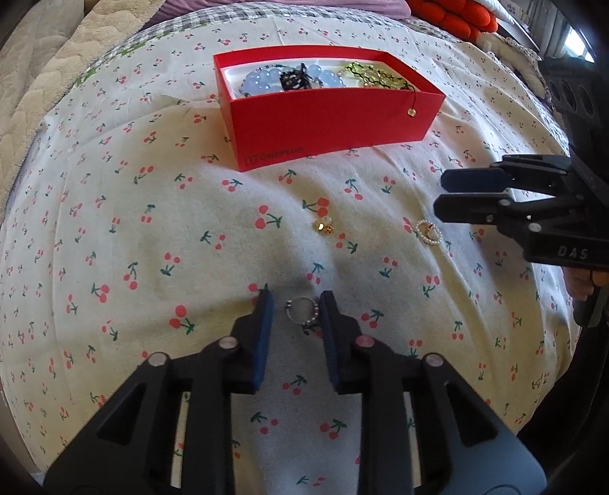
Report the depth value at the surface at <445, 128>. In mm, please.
It's 201 mm away.
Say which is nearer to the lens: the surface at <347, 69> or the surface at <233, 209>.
Should be the surface at <233, 209>.
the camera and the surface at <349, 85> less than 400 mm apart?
yes
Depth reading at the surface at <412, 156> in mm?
Looks like 173 mm.
